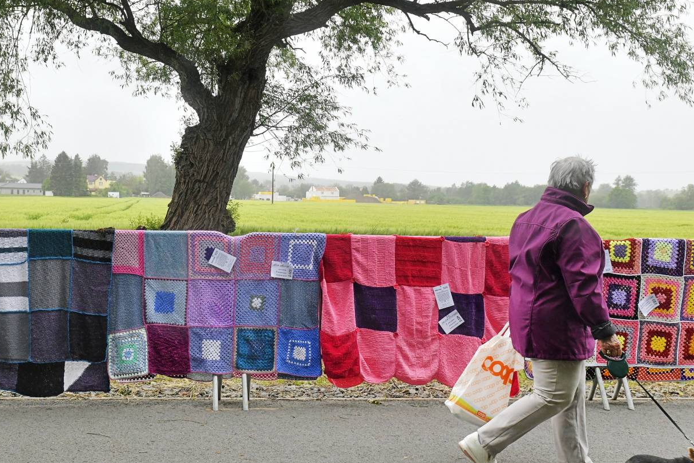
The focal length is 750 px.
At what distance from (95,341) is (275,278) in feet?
5.42

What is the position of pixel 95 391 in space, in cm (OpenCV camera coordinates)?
(-223, 142, 675)

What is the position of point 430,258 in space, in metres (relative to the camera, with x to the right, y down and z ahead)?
(0.74, 0.23, 6.75)

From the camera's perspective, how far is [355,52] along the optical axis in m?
17.2

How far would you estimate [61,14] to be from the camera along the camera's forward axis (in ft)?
42.9

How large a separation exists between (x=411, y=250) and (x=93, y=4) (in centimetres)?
904

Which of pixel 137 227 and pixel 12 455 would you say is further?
pixel 137 227

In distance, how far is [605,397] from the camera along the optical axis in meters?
6.53

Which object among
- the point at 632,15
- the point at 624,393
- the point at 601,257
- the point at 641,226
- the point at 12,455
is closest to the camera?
the point at 601,257

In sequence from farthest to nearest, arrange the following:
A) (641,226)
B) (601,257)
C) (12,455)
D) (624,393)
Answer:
(641,226) → (624,393) → (12,455) → (601,257)

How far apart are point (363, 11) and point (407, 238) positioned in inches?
428

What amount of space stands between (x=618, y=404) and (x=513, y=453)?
6.12 feet

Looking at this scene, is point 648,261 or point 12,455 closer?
point 12,455

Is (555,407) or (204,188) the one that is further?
(204,188)

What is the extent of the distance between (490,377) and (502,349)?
206mm

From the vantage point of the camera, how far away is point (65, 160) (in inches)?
654

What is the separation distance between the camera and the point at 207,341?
21.6 feet

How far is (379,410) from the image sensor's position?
20.9ft

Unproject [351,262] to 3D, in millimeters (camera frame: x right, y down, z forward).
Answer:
(36, 275, 6714)

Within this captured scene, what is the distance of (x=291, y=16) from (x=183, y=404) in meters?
9.07

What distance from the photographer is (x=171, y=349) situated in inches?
259

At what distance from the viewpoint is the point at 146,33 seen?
14.8 m

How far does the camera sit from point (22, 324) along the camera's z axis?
657cm
